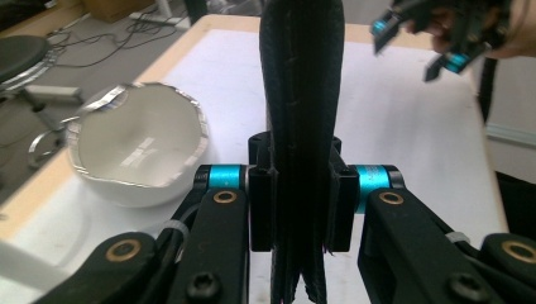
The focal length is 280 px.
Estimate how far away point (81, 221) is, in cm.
29.9
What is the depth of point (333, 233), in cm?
8.5
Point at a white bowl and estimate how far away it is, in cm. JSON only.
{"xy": [138, 129], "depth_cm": 32.8}
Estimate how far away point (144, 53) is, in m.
1.84
